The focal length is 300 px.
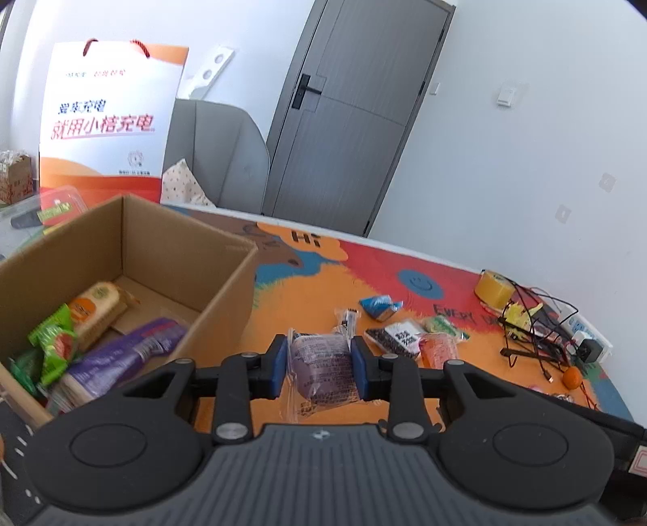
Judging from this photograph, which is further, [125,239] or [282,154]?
[282,154]

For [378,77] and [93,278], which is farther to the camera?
[378,77]

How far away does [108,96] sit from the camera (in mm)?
261

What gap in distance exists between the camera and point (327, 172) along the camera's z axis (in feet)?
6.27

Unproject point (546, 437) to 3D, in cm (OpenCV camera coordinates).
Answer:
(5.2, 3.8, 4.6)

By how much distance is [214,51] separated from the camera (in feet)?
4.40

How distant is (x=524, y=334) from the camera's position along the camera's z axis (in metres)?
0.47

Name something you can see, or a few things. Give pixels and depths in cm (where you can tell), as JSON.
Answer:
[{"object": "purple pack", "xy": [121, 356], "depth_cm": 16.2}, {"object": "orange-white paper bag", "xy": [109, 121], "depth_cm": 28.1}, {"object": "open cardboard box", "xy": [227, 283]}, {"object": "tan biscuit pack", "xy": [99, 306], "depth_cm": 20.6}, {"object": "green packet", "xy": [55, 344]}, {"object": "grey chair", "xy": [218, 154], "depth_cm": 84.7}]

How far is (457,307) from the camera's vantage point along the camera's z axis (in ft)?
1.60

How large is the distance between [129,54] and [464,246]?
1.29m

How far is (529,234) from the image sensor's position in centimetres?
85.2

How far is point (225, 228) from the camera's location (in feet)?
1.53

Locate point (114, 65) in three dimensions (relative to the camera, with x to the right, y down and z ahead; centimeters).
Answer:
(-25.6, -25.6, 24.1)

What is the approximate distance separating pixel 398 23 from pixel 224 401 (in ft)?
7.02

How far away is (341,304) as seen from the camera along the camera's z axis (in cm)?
39.0

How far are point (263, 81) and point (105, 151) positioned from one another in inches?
61.52

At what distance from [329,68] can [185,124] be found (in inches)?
47.15

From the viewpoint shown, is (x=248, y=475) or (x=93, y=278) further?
(x=93, y=278)
